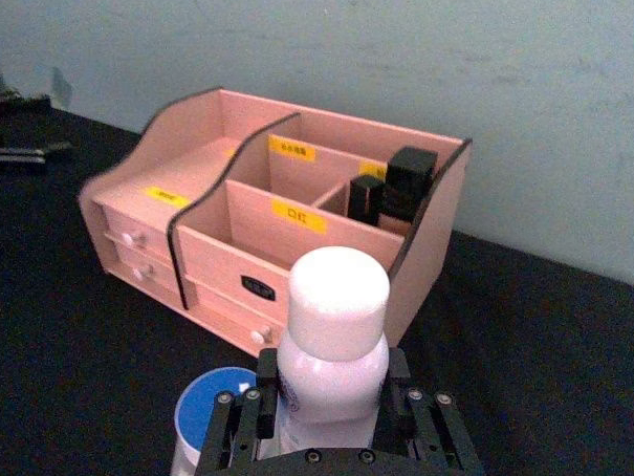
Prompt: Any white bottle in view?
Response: Yes

